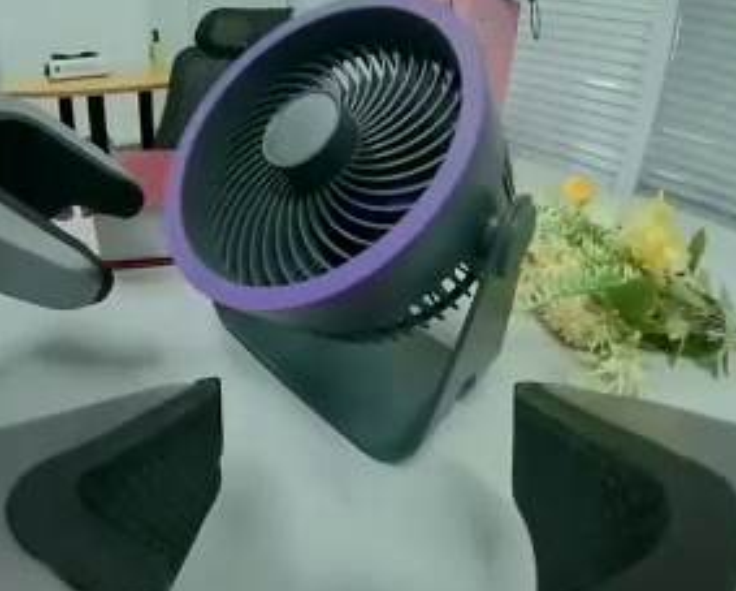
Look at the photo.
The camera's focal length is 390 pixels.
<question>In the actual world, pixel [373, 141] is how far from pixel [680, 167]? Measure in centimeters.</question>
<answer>About 61.9 centimeters apart.</answer>
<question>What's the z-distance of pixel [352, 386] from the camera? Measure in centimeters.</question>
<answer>The camera is 21.5 centimeters from pixel [352, 386].</answer>
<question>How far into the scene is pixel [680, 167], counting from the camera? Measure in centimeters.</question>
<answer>The camera is 50.0 centimeters from pixel [680, 167].</answer>
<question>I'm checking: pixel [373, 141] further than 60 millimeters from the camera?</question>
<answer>Yes.</answer>
